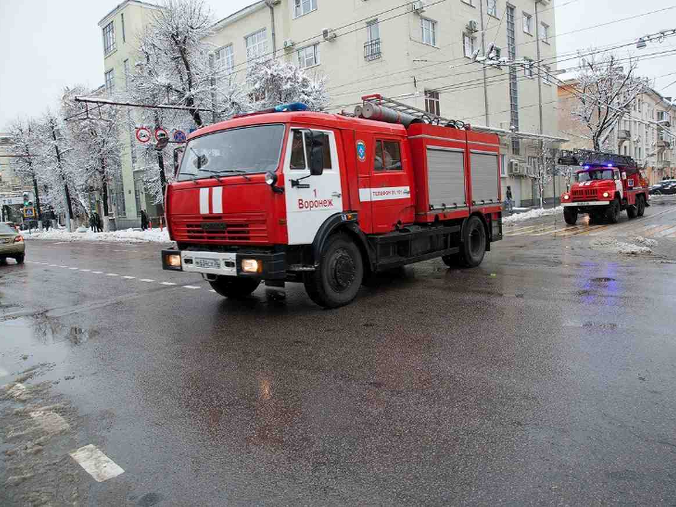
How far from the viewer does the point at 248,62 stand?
31251 millimetres

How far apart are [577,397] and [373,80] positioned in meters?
28.5

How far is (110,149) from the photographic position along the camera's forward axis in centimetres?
3827

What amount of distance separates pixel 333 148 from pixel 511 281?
4.12 metres

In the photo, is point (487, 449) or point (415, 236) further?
point (415, 236)

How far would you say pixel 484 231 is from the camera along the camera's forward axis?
11.5 m

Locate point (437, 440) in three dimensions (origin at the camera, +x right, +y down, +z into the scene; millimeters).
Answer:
(658, 1238, 3468)

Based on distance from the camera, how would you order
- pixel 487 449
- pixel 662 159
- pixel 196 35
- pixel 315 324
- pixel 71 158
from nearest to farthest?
1. pixel 487 449
2. pixel 315 324
3. pixel 196 35
4. pixel 71 158
5. pixel 662 159

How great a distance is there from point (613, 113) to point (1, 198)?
69661mm

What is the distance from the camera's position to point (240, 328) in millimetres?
6791

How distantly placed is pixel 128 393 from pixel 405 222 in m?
5.68

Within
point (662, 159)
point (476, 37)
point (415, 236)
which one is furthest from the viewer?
point (662, 159)

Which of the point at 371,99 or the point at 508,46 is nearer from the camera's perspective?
the point at 371,99

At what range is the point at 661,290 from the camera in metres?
7.97

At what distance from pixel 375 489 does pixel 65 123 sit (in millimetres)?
45384

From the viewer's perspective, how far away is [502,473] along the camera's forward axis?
3.03 meters

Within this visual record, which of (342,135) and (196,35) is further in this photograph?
(196,35)

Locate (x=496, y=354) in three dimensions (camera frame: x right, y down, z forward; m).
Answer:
(1.57, 1.01, 5.18)

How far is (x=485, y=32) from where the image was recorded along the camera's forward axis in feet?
112

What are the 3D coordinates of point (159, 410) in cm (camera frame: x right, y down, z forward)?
(-143, 125, 422)

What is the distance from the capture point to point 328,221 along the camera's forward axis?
7.34 metres

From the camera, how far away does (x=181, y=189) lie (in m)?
7.70

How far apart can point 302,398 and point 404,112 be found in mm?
6858
